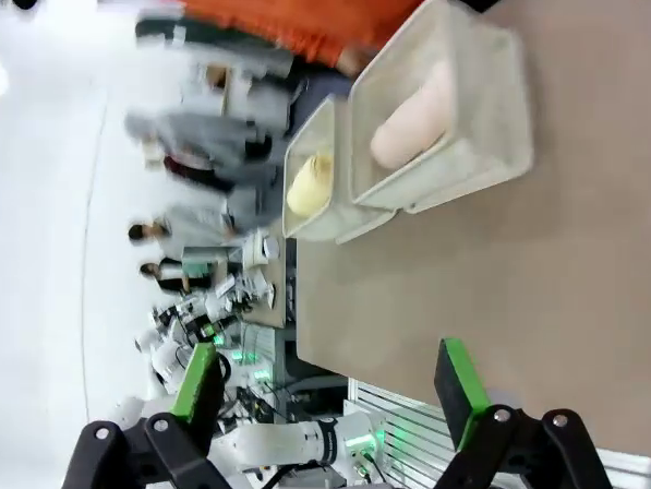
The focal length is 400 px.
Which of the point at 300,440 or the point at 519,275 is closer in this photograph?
the point at 519,275

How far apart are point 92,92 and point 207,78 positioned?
181.5 cm

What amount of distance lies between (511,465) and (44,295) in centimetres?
496.6

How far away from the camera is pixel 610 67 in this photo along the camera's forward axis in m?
0.318

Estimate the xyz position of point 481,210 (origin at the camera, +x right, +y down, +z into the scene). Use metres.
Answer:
(0.213, -0.047, 0.513)

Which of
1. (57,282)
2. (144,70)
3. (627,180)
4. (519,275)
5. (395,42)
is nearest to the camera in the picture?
(627,180)

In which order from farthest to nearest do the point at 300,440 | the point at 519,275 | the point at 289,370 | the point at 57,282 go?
the point at 57,282 > the point at 289,370 > the point at 300,440 > the point at 519,275

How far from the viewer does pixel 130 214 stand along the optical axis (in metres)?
4.370

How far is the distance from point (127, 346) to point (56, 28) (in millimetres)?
3858

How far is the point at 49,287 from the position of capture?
12.466 feet

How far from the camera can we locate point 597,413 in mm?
314

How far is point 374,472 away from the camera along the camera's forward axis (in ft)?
2.975

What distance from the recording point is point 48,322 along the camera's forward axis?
371.9 cm

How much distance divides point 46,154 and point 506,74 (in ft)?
17.251

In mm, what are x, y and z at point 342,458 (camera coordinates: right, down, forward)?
(44, 565, 942)

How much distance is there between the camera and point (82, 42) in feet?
12.194

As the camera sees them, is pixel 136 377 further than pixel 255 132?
Yes

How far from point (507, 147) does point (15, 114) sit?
5.764m

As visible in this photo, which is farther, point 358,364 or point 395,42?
point 358,364

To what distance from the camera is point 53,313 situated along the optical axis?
12.364 feet

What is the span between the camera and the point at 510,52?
0.449m

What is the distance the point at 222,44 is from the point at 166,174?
2.940m

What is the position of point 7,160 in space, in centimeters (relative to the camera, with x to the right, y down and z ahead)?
(-403.8, -106.6, 378.5)
